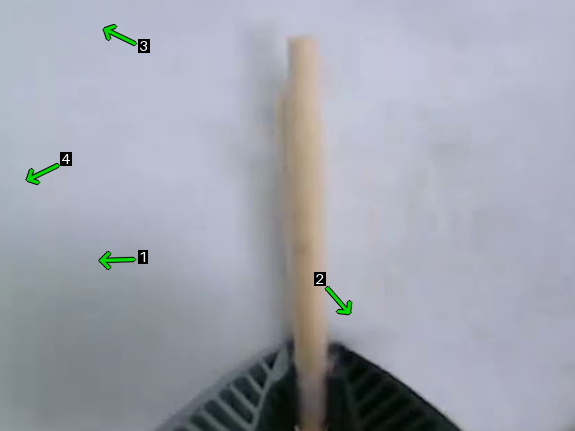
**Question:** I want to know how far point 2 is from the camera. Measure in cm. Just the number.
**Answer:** 13.6

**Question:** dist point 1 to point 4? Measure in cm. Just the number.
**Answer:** 2.1

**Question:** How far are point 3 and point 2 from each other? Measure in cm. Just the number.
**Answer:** 7.4

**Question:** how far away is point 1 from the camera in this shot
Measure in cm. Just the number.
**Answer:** 13.5

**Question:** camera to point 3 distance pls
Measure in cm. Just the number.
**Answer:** 11.9

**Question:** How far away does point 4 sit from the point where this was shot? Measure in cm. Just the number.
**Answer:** 13.0

